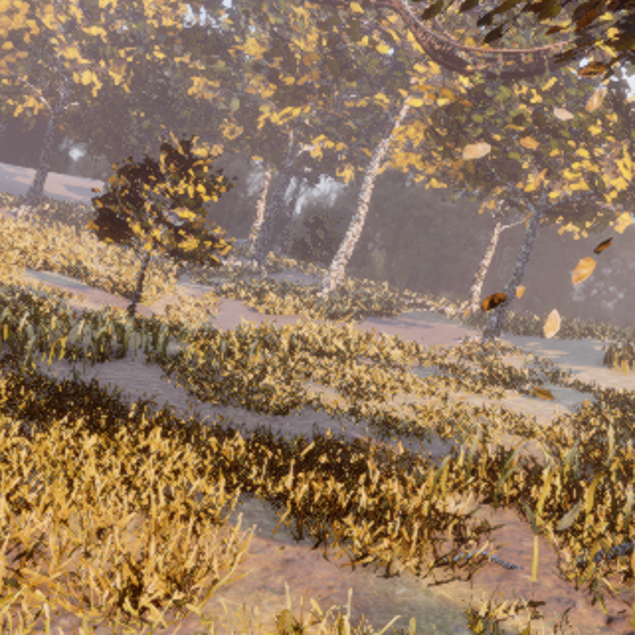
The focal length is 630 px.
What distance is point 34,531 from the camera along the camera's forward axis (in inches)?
264

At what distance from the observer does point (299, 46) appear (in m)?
49.0

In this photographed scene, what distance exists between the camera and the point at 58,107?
235 feet

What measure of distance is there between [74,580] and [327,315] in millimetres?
29166

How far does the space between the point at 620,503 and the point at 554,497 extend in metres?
0.95

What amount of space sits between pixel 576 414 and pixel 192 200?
15.4 metres

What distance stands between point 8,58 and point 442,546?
61.4 m

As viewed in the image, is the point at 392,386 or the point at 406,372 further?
the point at 406,372

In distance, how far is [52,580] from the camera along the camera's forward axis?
605 cm

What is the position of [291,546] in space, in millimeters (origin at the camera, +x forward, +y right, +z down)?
(7351, -308, 2571)

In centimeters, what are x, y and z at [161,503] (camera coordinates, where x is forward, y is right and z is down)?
(714, -175, 204)

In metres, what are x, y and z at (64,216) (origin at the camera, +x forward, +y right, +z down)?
(69.87, -28.62, -11.56)

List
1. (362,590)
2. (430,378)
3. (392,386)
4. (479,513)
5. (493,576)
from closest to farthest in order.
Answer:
(362,590), (493,576), (479,513), (392,386), (430,378)

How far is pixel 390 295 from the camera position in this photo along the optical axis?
5248 cm

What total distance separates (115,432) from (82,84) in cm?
7518

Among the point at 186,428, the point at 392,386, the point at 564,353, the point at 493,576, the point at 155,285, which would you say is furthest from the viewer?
the point at 155,285

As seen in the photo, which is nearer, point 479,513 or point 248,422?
point 479,513

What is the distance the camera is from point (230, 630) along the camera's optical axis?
563cm

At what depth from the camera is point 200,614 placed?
5.65 m

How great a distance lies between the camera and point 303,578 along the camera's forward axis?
6683 mm

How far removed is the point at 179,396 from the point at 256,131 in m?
65.2

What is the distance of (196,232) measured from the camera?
80.2 feet

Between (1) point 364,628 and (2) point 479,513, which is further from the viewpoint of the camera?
(2) point 479,513
